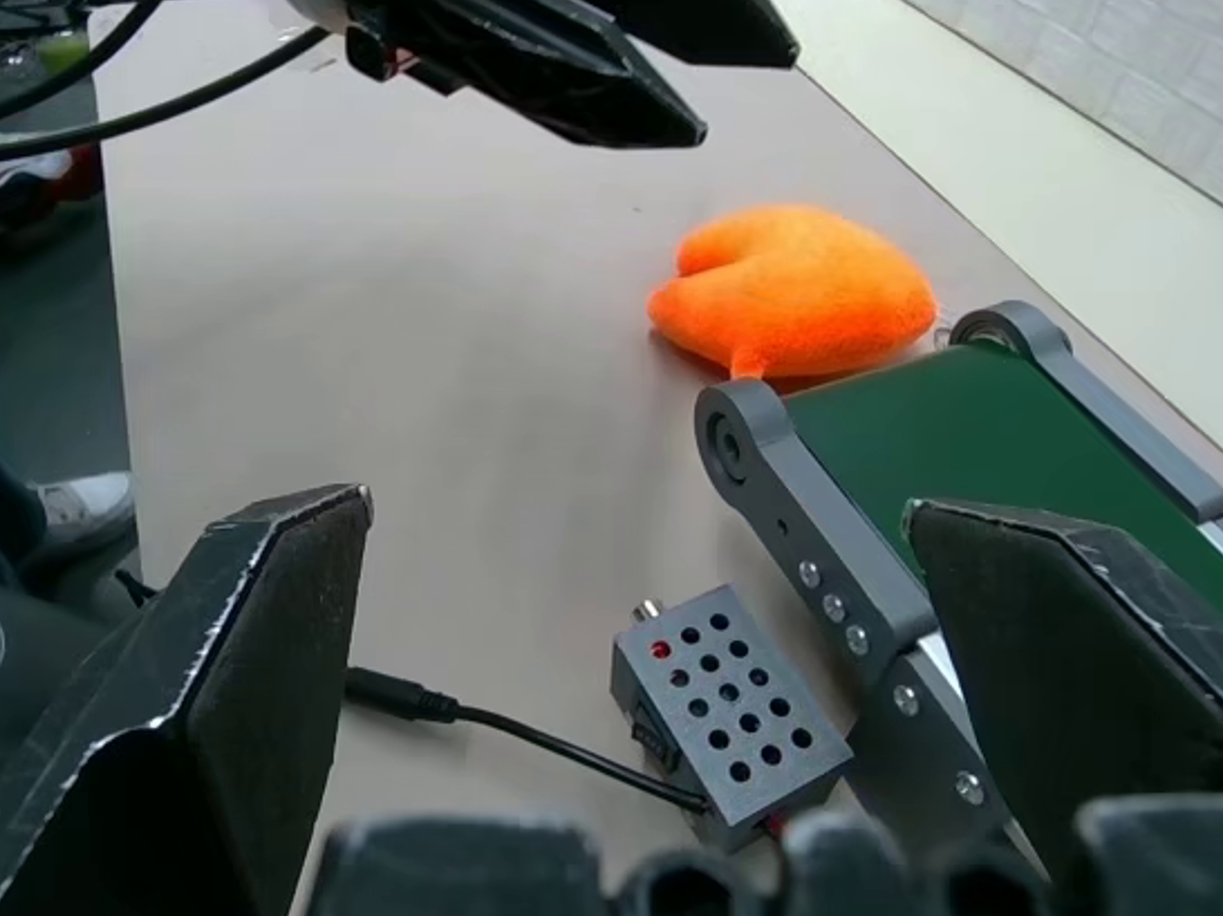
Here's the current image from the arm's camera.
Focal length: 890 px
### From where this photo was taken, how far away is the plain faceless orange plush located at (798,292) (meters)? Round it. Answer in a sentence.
Along the camera's viewing axis, the plain faceless orange plush located at (798,292) is 0.32 meters out.

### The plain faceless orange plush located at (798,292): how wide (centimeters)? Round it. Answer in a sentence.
The plain faceless orange plush located at (798,292) is approximately 10 centimeters in width.

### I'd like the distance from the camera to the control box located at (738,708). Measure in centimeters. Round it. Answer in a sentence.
The estimated depth of the control box located at (738,708) from the camera is 23 centimeters.

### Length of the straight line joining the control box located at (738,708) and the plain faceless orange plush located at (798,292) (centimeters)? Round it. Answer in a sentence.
Taking depth into account, the control box located at (738,708) and the plain faceless orange plush located at (798,292) are 16 centimeters apart.

